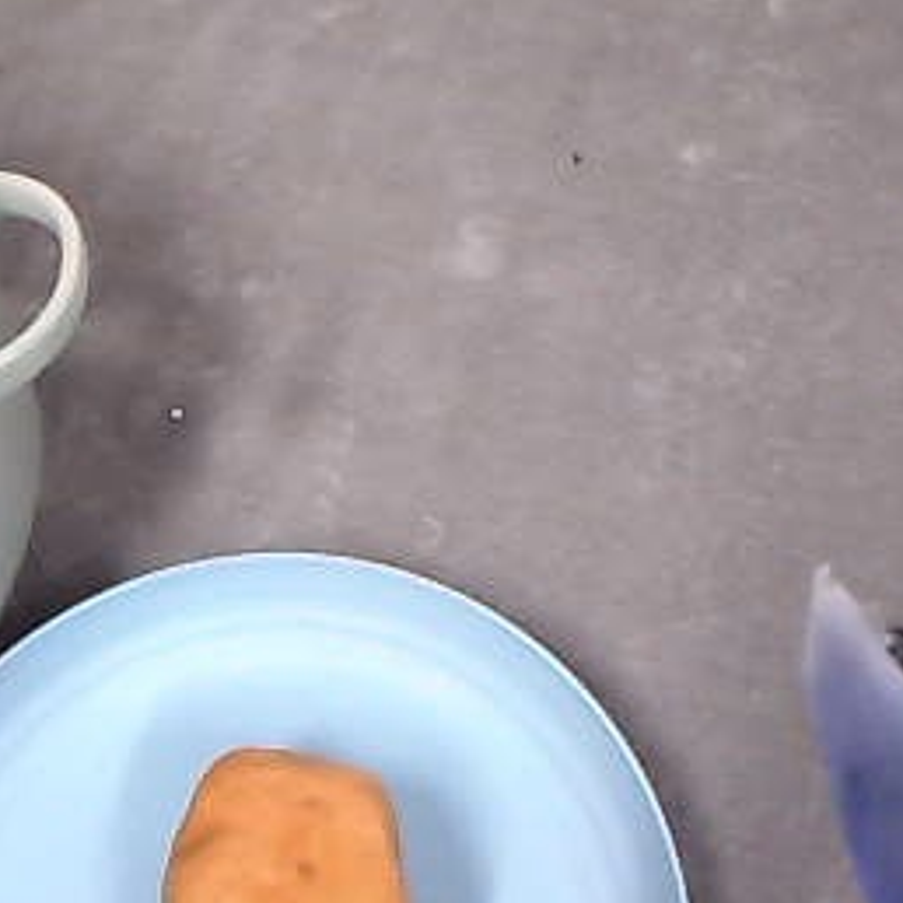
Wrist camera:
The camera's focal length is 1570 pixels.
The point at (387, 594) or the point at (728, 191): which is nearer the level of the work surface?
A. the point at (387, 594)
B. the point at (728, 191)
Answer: B. the point at (728, 191)
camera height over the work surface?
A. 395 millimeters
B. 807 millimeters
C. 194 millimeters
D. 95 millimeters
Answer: A. 395 millimeters
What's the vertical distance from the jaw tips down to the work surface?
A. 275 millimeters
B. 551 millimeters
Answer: A. 275 millimeters
